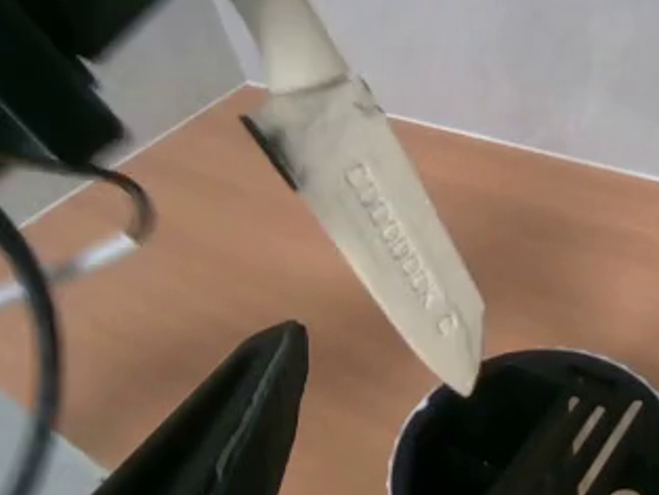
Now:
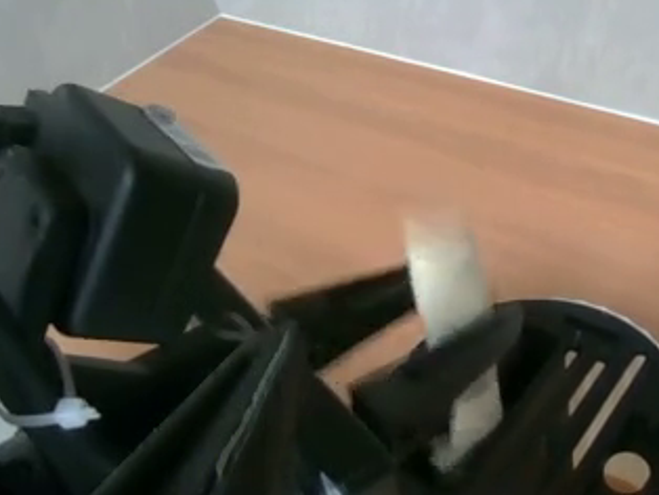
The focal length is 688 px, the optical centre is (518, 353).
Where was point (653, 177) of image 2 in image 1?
[656, 230]
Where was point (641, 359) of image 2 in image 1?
[638, 404]
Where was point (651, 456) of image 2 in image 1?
[648, 493]
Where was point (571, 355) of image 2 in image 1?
[574, 400]
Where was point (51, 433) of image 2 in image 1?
moved
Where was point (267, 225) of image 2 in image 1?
[289, 277]
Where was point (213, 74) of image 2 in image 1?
[239, 135]
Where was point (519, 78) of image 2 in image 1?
[528, 138]
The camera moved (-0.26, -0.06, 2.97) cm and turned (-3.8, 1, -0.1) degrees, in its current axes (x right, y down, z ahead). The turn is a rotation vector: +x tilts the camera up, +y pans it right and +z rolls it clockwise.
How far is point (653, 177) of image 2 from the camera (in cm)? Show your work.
Match in image 1: (656, 230)
Lens distortion: small
Without the rotation = (656, 230) rotated by (3.8, -1, 0.1) degrees = (646, 183)
Parallax in x = 646 - 653 = -7 px, too small to triangulate
Estimated depth ≈ 74.0 cm
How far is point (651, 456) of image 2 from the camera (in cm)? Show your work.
Match in image 1: (648, 493)
Lens distortion: small
Without the rotation = (648, 493) rotated by (3.8, -1, 0.1) degrees = (634, 446)
Parallax in x = 634 - 651 = -17 px
Pixels from centre = 634 - 518 = 116 px
Depth = (focal length · move right - pixels from centre · move ahead) / parallax = (688 · (-0.26) - 116 · 2.97) / (-17) = (-178.88 - 344.52) / (-17) = -523.4 / (-17) = 30.8 cm
